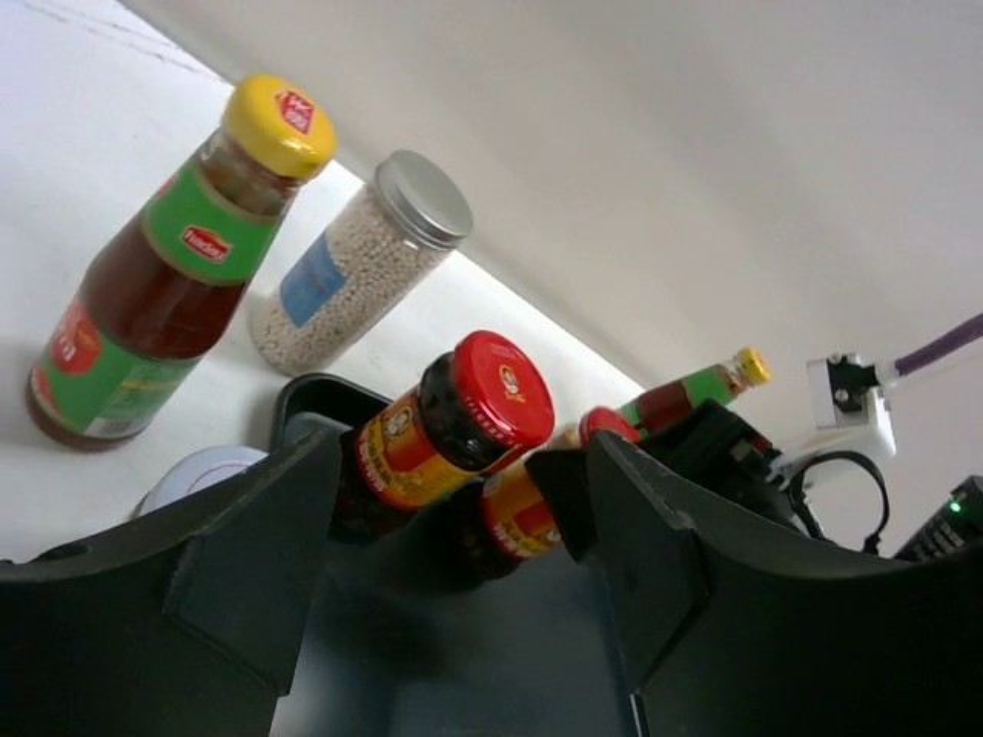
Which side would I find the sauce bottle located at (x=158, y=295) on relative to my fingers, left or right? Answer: left
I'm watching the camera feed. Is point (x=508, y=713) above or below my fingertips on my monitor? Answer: below
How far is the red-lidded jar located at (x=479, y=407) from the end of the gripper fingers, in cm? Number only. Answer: 12.4
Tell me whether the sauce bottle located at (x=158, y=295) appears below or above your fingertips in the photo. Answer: above
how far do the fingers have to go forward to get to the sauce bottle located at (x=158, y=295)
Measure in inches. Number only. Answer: 2.9
